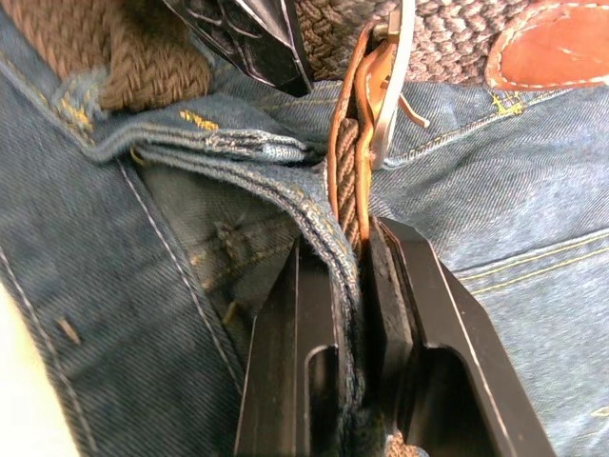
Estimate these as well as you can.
<question>depth of pixel column 326, row 241</question>
<answer>Around 6.9 cm.</answer>
<question>depth of pixel column 70, row 376</question>
<answer>Around 8.6 cm.</answer>
<question>depth of pixel column 79, row 170</question>
<answer>Around 10.6 cm.</answer>
<question>depth of pixel column 76, row 208</question>
<answer>Around 10.3 cm.</answer>
